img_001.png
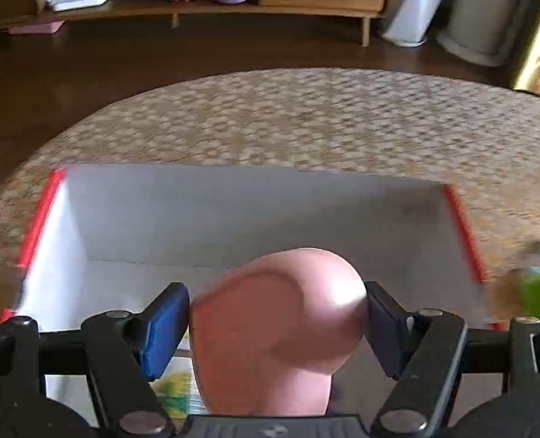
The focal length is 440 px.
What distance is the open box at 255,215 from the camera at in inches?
12.4 inches
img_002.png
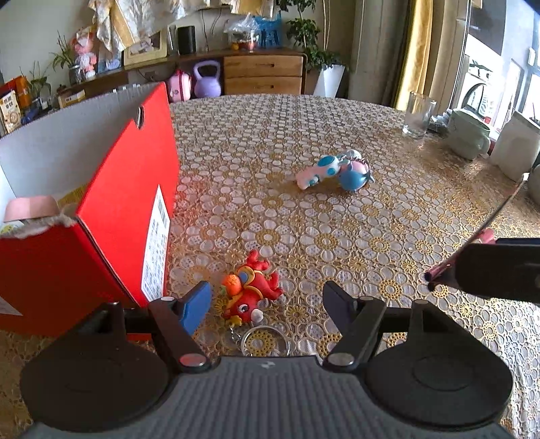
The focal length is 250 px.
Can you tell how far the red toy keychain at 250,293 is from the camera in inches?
6.1 inches
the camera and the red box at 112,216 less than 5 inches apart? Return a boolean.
true
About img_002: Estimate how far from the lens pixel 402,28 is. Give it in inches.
40.9 inches
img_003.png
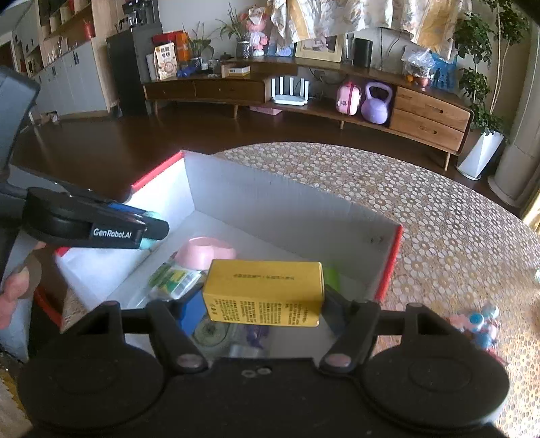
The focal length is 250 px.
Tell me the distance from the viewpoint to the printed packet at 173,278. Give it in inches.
9.7 inches
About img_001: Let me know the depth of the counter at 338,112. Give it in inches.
20.8 inches
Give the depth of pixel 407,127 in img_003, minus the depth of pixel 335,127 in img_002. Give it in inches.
34.5 inches
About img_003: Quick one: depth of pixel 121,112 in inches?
82.2 inches
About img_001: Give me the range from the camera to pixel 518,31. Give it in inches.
59.6 inches
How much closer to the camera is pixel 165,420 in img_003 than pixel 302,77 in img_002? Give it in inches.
53.9 inches
